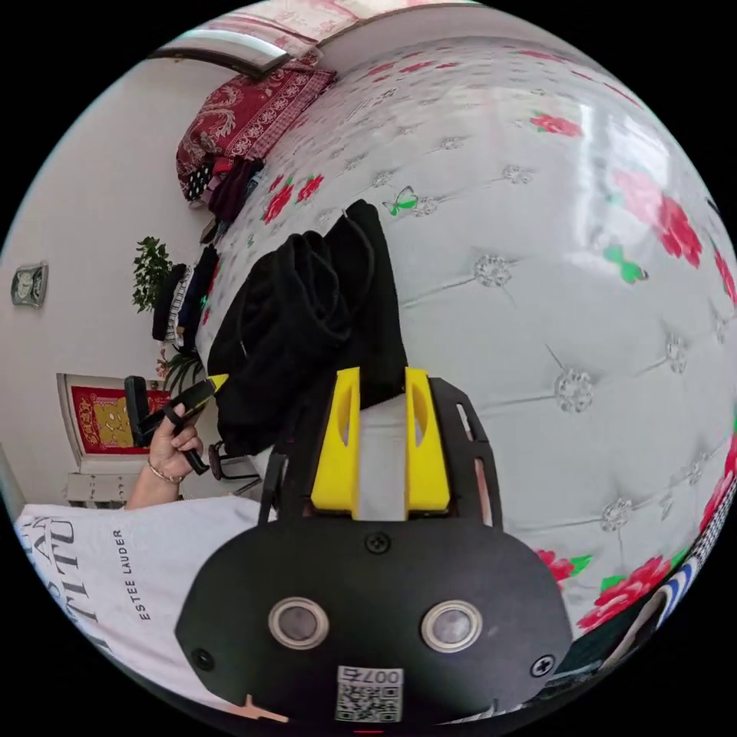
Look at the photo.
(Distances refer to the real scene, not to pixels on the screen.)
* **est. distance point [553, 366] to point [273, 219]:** 0.676 m
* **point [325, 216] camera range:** 0.329 m
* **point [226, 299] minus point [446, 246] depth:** 0.418 m
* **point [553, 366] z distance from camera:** 0.137 m
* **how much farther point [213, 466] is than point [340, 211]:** 1.406 m
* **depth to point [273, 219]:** 0.474 m
